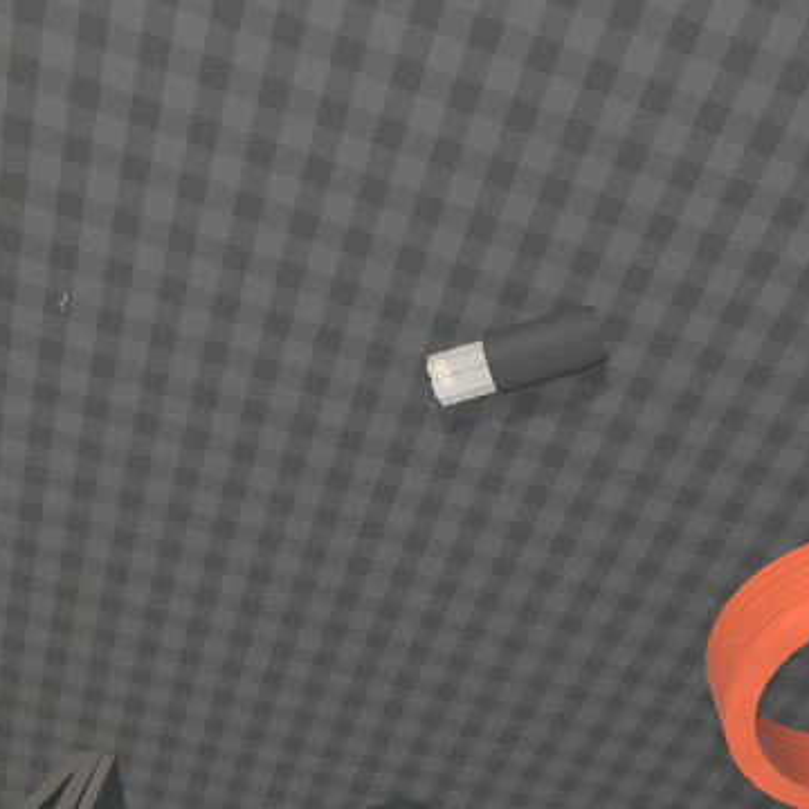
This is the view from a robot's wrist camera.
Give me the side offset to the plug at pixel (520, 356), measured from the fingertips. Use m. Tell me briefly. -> Best guess: 0.012 m to the right.
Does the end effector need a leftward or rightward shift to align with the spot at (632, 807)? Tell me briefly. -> Right!
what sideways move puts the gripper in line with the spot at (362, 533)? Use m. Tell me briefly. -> Something like 0.031 m to the left.
